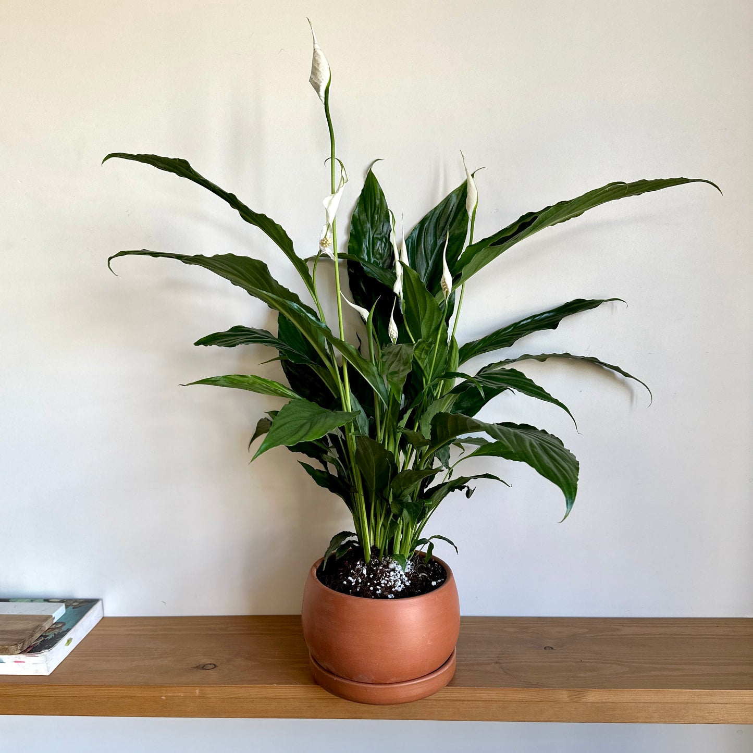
Q1. Report the depth value at the green stem located at (x=347, y=404).
A. 308.3 centimetres
B. 208.4 centimetres
C. 95.2 centimetres
D. 140.8 centimetres
A1. C

Q2. Report the depth value at the pot rim.
A. 41.7 centimetres
B. 91.2 centimetres
A2. B

Q3. Report the depth value at the terracotta saucer.
A. 92.3 centimetres
B. 219.2 centimetres
C. 142.2 centimetres
A3. A

Q4. Report the depth value at point (x=734, y=242).
A. 71.7 centimetres
B. 109.2 centimetres
A4. B

Q5. Report the depth value at the clay planter.
A. 91.0 centimetres
B. 424.3 centimetres
C. 254.0 centimetres
D. 152.0 centimetres
A5. A

Q6. Report the depth value at the green leaf located at (x=552, y=218).
A. 90.1 centimetres
B. 46.4 centimetres
C. 12.3 centimetres
D. 23.9 centimetres
A6. A

Q7. What's the straight distance from the terracotta saucer located at (x=384, y=688) over to the clay planter located at (x=381, y=641)?
A. 9.3 centimetres
B. 3.4 centimetres
C. 5.6 centimetres
D. 15.5 centimetres
A7. C

